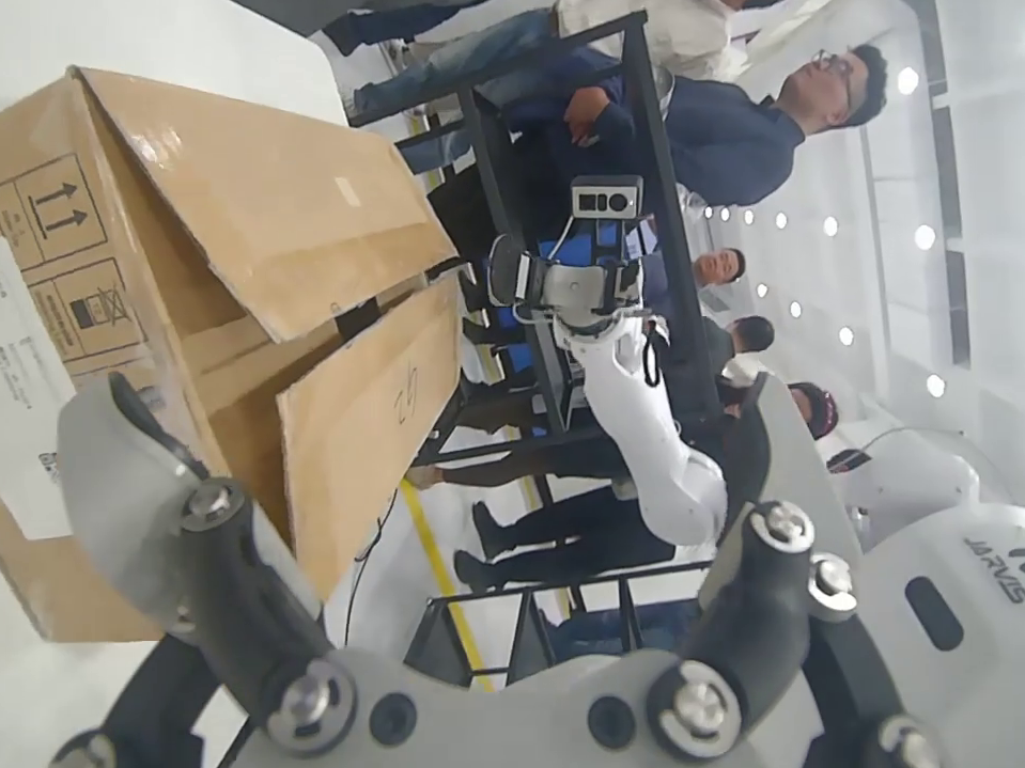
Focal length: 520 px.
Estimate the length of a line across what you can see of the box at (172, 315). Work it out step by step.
Actual span ≈ 22.7 cm
Edges: (43, 89), (330, 590)
Span in pixels = √((330 − 43)² + (590 − 89)²) = 577 px
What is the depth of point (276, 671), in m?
0.062
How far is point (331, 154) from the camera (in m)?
0.319
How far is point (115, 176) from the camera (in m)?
0.171
